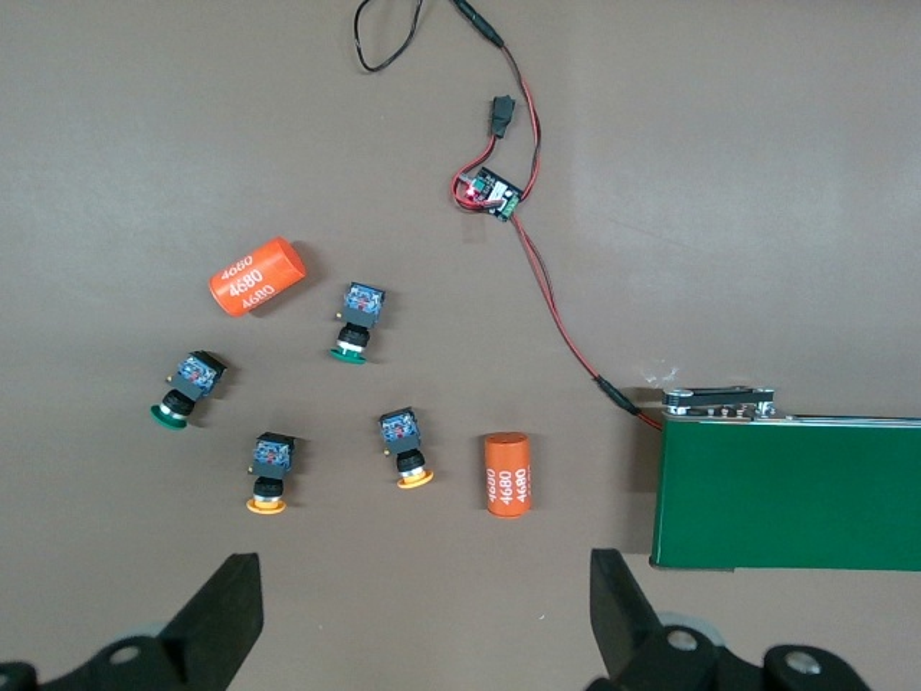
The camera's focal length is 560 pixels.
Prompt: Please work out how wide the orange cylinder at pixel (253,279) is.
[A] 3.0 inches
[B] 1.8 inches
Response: [B] 1.8 inches

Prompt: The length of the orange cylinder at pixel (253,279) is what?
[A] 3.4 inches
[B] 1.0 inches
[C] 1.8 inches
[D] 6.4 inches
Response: [A] 3.4 inches

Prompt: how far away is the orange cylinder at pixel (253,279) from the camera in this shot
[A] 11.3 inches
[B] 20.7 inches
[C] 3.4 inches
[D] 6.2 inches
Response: [B] 20.7 inches

